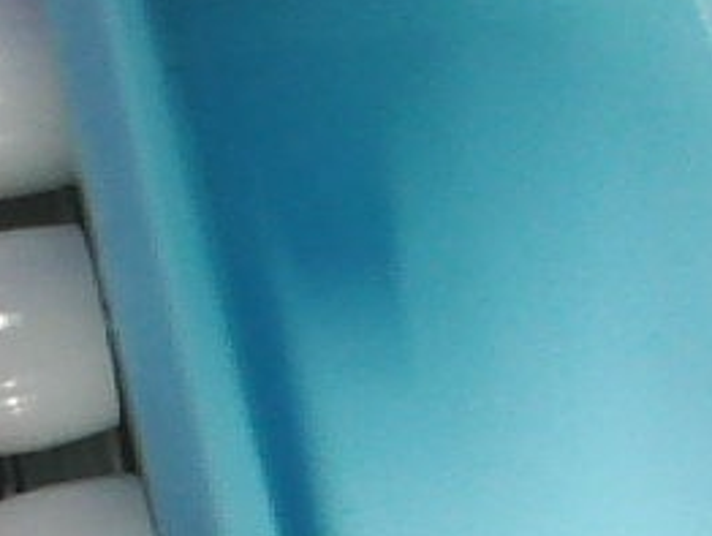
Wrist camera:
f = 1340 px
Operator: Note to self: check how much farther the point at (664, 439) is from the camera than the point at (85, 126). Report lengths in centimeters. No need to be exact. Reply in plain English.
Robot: It's 8cm deeper.
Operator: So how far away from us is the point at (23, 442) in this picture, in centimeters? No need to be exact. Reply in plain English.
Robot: Maybe 21cm.
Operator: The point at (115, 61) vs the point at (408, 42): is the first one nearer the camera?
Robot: yes
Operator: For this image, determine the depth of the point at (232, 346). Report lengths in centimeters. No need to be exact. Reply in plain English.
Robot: Depth: 20cm.
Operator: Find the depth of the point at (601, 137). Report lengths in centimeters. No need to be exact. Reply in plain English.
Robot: It's roughly 21cm from the lens.
